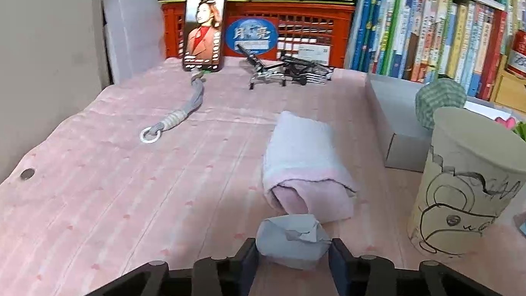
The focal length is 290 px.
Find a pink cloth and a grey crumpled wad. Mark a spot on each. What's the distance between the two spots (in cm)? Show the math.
Pink cloth: pixel (106, 180), depth ≈ 21.0 cm
Grey crumpled wad: pixel (293, 241), depth ≈ 13.1 cm
Difference in the image plane ≈ 16.7 cm
Depth difference = 21.0 − 13.1 = 7.9 cm
Total distance = √(difference in the image plane² + depth difference²) = √(16.7² + 7.9²) = 18.5 cm
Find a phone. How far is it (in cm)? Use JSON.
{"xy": [204, 29], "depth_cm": 44.8}
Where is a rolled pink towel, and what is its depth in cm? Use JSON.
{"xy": [308, 172], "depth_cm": 18.3}
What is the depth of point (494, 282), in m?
0.159
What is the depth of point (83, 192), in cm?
19.3
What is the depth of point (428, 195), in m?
0.166
